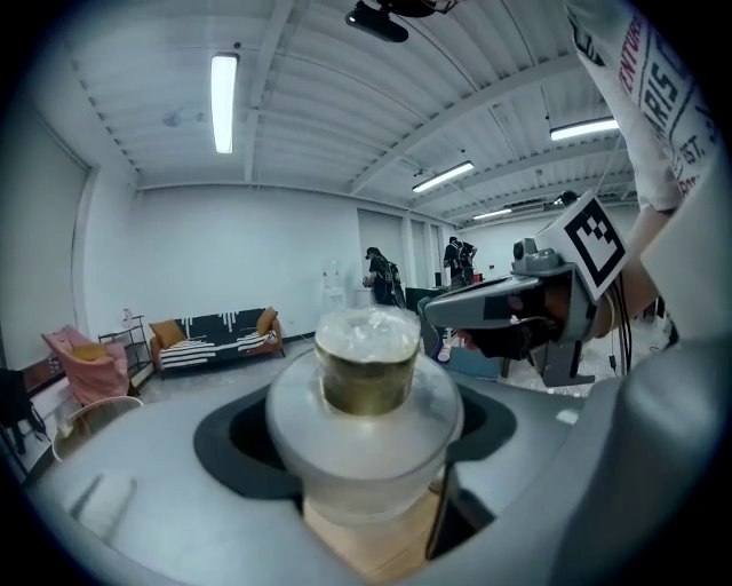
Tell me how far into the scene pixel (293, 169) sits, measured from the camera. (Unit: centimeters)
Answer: 245.0 centimeters
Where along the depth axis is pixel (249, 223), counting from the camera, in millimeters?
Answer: 2405 millimeters
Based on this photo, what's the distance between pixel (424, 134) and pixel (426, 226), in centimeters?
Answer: 371.9 centimeters
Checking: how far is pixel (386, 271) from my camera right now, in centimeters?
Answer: 302.9 centimeters
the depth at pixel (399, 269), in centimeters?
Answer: 456.7 centimeters
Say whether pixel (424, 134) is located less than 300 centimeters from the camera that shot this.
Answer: Yep
